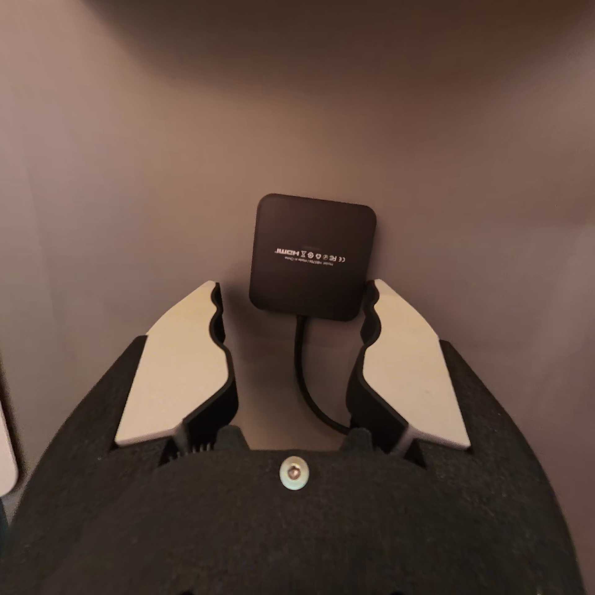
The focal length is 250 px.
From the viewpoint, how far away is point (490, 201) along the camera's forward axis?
0.131 m

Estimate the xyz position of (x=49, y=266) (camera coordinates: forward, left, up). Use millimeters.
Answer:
(153, 152, 19)

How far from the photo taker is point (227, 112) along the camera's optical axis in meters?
0.130

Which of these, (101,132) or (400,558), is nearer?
(400,558)

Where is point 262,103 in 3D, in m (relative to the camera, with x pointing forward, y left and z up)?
(0.128, 0.018, 0.100)

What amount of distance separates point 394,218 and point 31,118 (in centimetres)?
20.6

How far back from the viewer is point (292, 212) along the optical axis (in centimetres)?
12.7

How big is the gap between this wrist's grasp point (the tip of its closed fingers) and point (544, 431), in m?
0.179

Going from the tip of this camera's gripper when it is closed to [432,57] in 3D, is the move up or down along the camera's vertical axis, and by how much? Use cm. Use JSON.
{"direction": "up", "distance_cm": 10.6}

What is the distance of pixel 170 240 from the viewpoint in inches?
5.74

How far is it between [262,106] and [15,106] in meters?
0.136

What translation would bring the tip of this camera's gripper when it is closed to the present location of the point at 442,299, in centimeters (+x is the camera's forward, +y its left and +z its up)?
(-0.1, -8.4, -1.0)

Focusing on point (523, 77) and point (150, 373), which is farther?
point (523, 77)

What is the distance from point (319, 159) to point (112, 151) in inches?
4.49

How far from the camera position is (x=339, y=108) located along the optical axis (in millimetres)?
127

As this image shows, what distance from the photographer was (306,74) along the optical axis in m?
0.124

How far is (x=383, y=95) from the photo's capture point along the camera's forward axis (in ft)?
0.408

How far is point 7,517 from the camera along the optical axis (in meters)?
0.196

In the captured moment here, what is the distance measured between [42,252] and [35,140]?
62 millimetres

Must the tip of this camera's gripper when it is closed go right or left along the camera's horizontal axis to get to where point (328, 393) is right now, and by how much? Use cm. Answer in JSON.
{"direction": "right", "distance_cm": 2.0}

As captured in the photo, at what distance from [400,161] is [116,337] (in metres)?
0.198

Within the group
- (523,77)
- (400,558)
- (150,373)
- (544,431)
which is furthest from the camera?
(544,431)

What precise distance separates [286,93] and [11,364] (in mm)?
244

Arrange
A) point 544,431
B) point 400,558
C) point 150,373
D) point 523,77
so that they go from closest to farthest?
point 400,558, point 150,373, point 523,77, point 544,431

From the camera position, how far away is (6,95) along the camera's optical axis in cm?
13.5

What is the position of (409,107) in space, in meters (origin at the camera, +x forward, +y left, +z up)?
(0.124, -0.056, 0.095)

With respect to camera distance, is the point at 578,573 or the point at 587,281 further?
the point at 587,281
